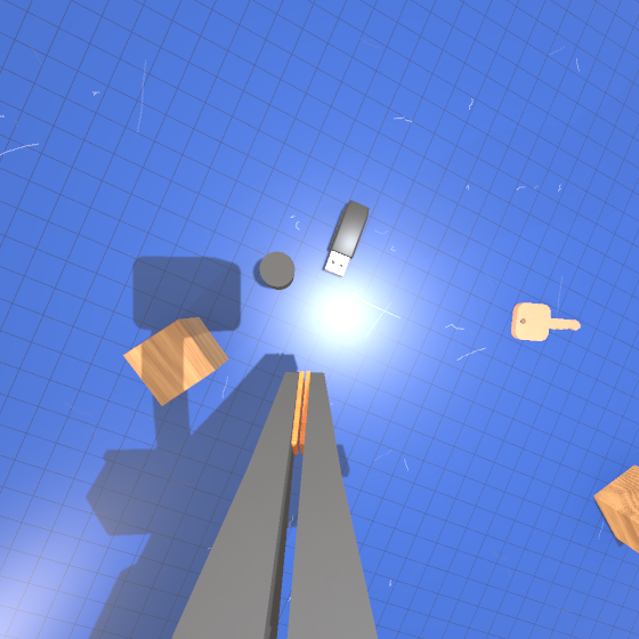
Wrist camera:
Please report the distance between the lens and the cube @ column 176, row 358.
5.0 in.
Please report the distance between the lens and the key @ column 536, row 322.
7.0 in.
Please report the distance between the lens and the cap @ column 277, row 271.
5.4 in.
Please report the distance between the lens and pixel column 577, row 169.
7.1 in.
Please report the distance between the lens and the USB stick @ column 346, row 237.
6.2 in.
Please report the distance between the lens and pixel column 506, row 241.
7.0 in.
